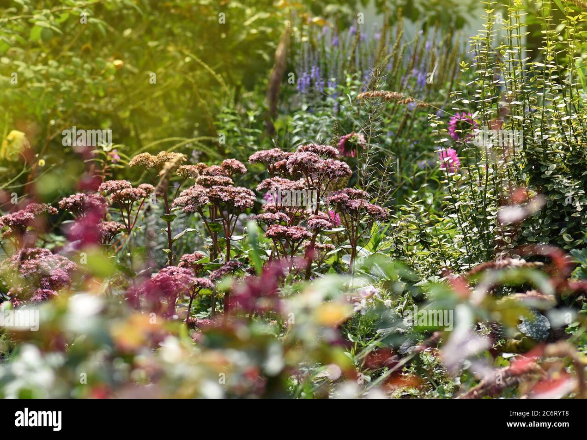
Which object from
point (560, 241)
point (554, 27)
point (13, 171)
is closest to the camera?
point (560, 241)

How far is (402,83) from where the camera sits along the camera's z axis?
18.5ft

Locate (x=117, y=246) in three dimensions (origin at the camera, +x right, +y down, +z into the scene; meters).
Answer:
(-1.06, 0.16, 3.57)

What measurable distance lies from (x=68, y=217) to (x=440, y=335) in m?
4.05

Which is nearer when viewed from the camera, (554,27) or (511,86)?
(511,86)

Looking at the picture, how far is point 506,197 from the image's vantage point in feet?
9.31

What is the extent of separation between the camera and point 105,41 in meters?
6.45

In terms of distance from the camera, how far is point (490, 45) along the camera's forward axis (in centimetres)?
299

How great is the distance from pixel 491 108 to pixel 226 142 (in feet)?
8.38

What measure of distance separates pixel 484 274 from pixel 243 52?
4840mm

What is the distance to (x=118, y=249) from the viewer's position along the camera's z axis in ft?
11.2

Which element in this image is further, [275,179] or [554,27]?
[554,27]

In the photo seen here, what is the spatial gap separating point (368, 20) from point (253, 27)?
199 cm

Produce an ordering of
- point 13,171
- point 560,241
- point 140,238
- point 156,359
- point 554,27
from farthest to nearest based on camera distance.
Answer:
point 554,27 → point 13,171 → point 140,238 → point 560,241 → point 156,359

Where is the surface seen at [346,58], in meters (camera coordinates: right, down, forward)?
(0.51, -1.54, 5.68)

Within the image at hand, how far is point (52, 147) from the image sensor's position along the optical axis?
5654 mm

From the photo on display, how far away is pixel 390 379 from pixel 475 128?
1.37m

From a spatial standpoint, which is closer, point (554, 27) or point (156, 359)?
point (156, 359)

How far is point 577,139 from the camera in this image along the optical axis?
2.78 m

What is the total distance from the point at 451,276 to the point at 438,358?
408 millimetres

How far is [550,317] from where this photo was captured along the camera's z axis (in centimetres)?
248

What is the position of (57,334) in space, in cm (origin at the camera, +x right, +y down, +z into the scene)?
(-64, 31, 162)

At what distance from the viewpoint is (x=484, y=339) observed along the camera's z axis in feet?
8.03
